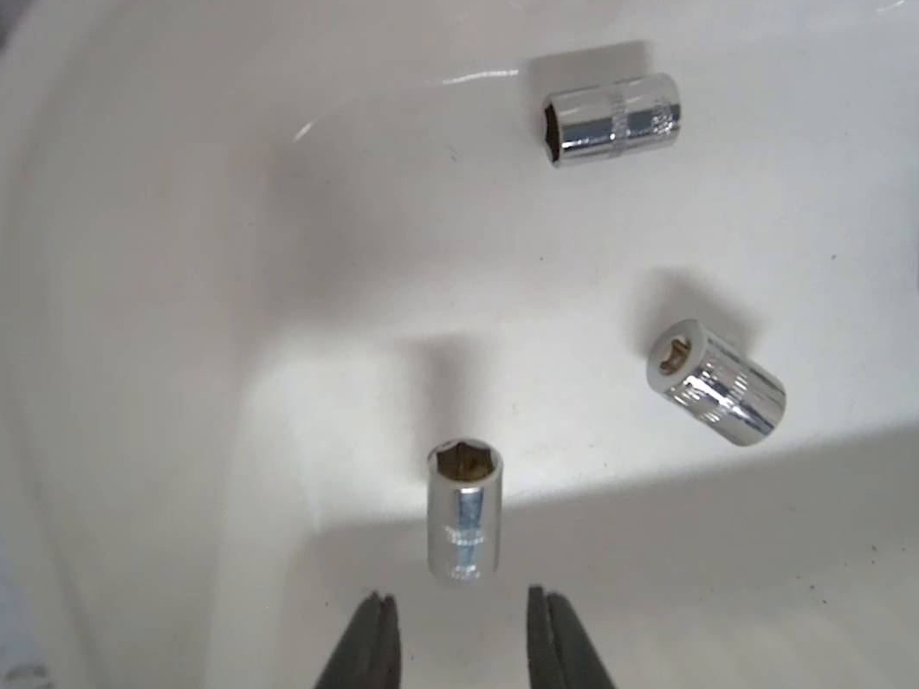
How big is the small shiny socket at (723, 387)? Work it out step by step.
Physical size ~ 3.3 cm
Edges: (656, 341), (777, 424)
Size in pixels = sqrt((777 - 656)**2 + (424 - 341)**2) = 147 px
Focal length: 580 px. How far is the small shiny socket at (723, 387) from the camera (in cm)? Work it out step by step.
Distance from the camera = focal length * physical size / size in pixels = 580 * 3.3 / 147 = 13.0 cm
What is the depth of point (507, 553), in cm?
14.3
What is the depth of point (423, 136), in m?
0.12
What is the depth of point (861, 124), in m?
0.13
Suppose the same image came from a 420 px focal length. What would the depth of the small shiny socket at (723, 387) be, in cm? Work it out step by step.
Distance from the camera = focal length * physical size / size in pixels = 420 * 3.3 / 147 = 9.4 cm
